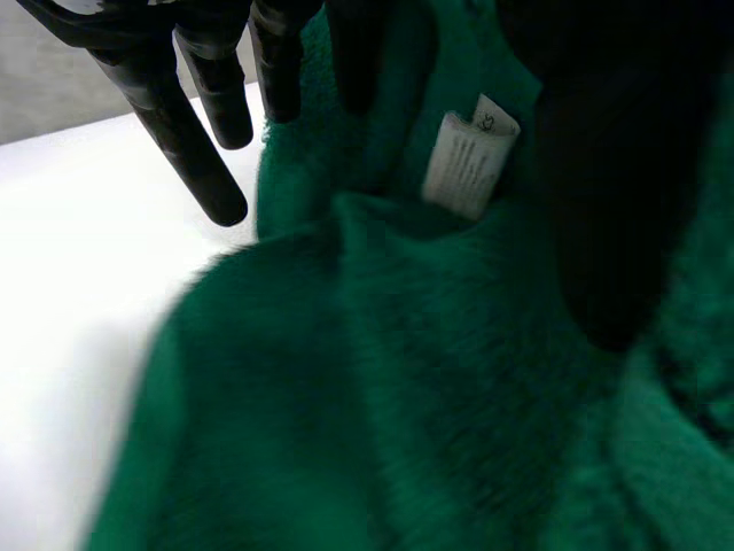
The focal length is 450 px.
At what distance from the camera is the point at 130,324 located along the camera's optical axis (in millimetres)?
214

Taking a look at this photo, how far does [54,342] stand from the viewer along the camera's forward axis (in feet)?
0.668

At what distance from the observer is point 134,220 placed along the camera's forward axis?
0.991ft

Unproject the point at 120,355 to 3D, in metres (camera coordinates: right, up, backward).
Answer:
(-0.109, -0.034, -0.198)

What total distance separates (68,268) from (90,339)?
0.075 metres

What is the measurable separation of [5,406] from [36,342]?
0.037m

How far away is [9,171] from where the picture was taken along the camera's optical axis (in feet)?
1.354

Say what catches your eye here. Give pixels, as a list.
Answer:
- white label (470,161)

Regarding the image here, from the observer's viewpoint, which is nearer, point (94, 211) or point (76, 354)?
point (76, 354)

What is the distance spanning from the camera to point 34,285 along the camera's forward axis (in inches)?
9.54

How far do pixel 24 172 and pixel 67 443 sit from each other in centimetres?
35.3

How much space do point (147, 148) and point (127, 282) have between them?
0.796 ft

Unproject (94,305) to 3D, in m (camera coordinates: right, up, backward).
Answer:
(-0.138, -0.013, -0.225)

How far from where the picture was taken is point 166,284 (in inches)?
9.46

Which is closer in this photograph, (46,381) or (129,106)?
(46,381)

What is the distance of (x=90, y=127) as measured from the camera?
0.537 metres

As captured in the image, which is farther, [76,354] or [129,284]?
[129,284]

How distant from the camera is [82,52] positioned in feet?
1.750
